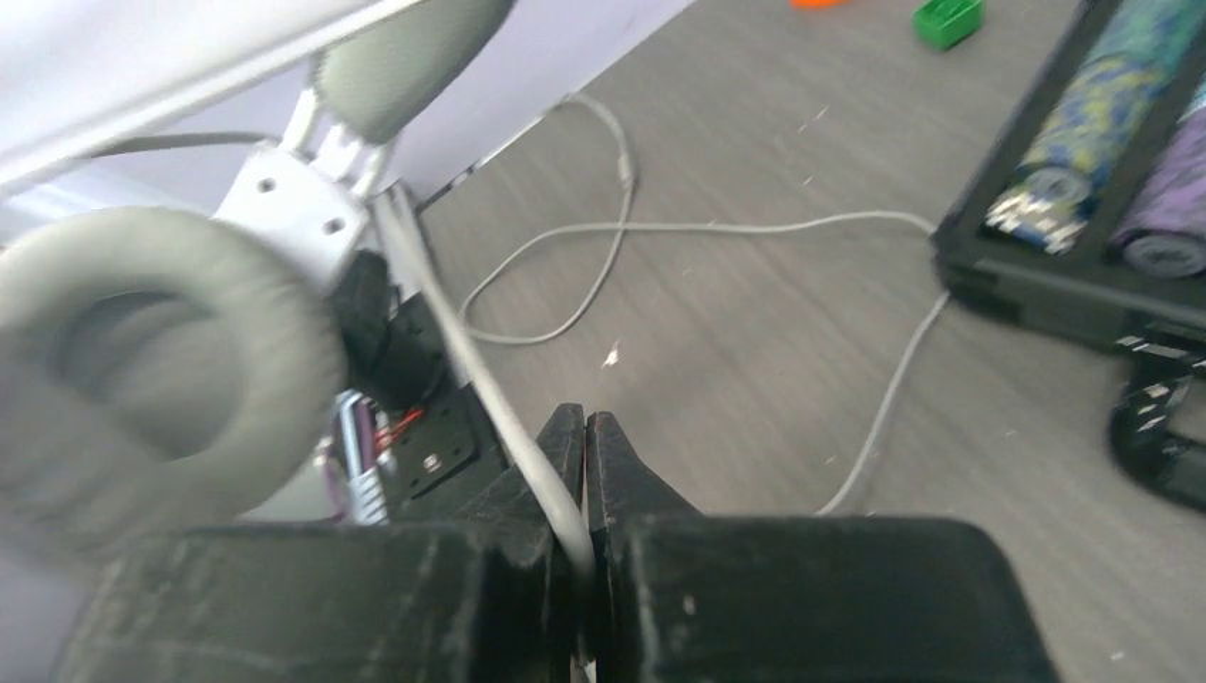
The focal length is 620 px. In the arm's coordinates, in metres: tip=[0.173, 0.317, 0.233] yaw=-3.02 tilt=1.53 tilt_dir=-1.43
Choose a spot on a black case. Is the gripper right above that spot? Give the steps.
Black case: at (1074, 295)
Where the gripper would land: (779, 621)
Offset right in the image ≈ 0.164 m
Offset up in the image ≈ 0.106 m
Image right, in the arm's axes = (cos(yaw), sin(yaw)) = (cos(-3.02), sin(-3.02)) = (-0.993, -0.121)
Image up, in the arm's axes = (-sin(yaw), cos(yaw)) = (0.121, -0.993)
Move = offset right * image right + offset up * image up = 0.164 * (-0.993, -0.121) + 0.106 * (0.121, -0.993) = (-0.150, -0.125) m
Goal = tip + move = (0.173, 0.317) + (-0.150, -0.125) = (0.023, 0.192) m
Distance to move = sqrt((-0.150)^2 + (-0.125)^2) = 0.195 m
Lined up (within 0.02 m)? 0.195 >= 0.02, so no
